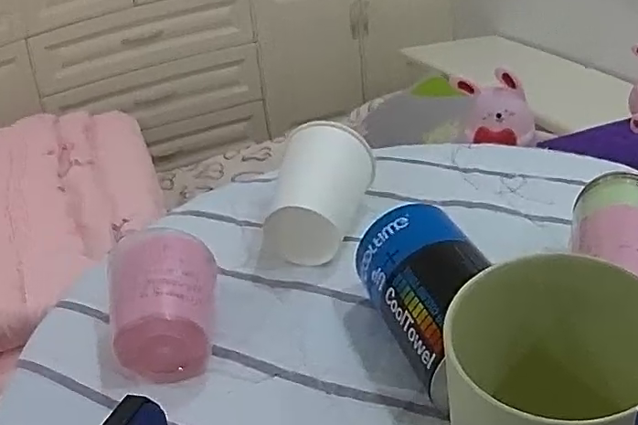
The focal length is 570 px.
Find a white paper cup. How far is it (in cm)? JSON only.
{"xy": [325, 175], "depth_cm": 37.3}
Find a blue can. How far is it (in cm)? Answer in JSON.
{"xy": [411, 260], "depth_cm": 28.4}
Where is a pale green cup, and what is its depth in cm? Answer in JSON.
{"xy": [558, 347], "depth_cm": 21.6}
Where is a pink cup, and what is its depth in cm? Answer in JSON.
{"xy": [163, 273], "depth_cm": 28.6}
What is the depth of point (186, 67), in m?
1.769
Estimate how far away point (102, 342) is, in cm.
31.5
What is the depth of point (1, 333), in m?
0.613
